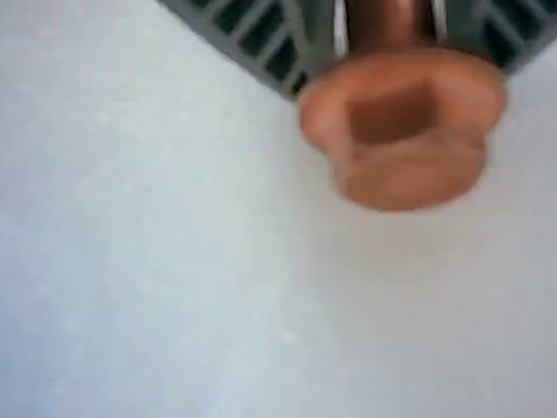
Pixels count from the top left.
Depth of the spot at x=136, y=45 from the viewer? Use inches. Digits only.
4.6
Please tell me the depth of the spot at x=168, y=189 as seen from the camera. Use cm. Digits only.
13.1
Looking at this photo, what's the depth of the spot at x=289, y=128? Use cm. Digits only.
12.3
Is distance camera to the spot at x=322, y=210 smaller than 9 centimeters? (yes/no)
no
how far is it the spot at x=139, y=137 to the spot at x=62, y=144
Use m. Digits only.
0.021
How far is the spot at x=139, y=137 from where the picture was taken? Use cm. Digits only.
12.6
